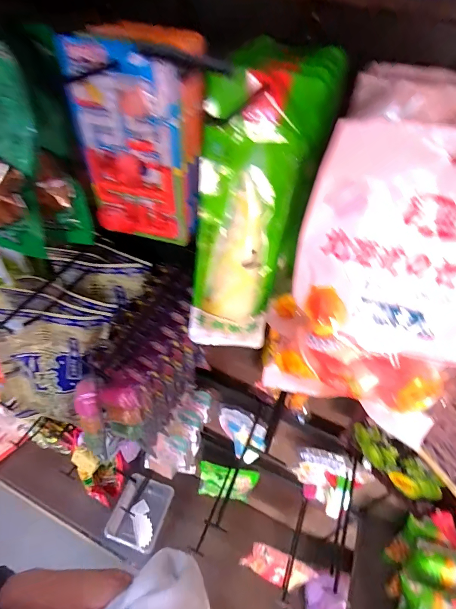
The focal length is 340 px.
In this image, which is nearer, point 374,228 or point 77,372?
point 374,228

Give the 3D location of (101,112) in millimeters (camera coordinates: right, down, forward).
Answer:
(-111, -169, 299)

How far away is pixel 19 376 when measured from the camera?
0.521 metres

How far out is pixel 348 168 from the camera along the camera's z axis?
21.0 cm

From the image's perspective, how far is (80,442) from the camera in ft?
2.525

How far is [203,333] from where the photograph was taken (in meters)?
0.394

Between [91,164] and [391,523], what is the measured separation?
38.61 inches

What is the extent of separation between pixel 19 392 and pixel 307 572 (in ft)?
2.532

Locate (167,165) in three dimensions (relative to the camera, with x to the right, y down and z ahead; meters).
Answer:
(-0.057, -0.129, 0.317)

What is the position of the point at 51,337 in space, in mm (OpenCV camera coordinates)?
(-247, 47, 473)

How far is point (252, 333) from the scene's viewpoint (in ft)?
1.267

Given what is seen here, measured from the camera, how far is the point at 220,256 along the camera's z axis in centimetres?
32.6

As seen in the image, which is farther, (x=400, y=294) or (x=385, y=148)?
(x=400, y=294)

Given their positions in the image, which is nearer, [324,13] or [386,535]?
[324,13]

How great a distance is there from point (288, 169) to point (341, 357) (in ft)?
0.513

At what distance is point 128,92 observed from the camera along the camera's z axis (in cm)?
27.2

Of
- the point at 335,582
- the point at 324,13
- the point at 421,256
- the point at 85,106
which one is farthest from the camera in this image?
the point at 335,582

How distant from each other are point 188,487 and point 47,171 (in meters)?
1.026

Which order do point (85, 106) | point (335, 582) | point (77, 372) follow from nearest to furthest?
point (85, 106) < point (77, 372) < point (335, 582)

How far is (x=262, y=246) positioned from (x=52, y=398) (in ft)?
1.353

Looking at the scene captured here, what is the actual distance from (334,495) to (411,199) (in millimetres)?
661

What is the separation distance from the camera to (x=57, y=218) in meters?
0.419

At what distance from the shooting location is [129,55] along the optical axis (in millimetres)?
270
